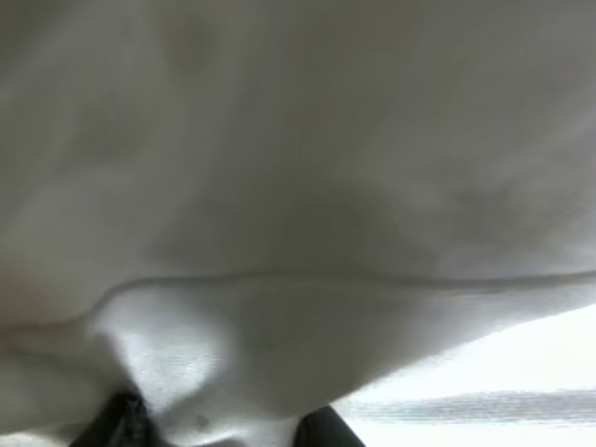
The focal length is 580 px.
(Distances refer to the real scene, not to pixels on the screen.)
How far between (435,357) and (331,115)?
0.139 feet

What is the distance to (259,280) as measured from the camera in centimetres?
8.7

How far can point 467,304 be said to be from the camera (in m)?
0.089

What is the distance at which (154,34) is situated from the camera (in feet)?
0.229

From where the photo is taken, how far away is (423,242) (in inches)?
3.35

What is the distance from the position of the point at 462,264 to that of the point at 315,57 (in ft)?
0.122

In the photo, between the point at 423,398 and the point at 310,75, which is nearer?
the point at 310,75

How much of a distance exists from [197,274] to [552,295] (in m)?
0.052

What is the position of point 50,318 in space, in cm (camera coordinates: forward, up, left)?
(8.7, -1.5, 4.0)

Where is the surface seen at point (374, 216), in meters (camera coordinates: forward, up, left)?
(0.083, 0.001, -0.010)

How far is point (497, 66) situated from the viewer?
0.076 m

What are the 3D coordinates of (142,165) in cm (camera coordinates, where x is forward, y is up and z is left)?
(7.7, 0.8, 2.2)

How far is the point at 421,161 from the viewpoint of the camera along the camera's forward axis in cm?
8.0

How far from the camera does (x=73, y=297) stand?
85 mm

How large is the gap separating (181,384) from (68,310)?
22 mm

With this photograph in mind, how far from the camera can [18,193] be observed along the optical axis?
7.7 cm

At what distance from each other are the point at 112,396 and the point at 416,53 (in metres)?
0.068

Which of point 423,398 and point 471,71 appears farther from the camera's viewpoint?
point 423,398

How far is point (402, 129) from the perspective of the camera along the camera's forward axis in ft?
0.255

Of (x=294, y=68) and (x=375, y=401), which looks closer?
(x=294, y=68)
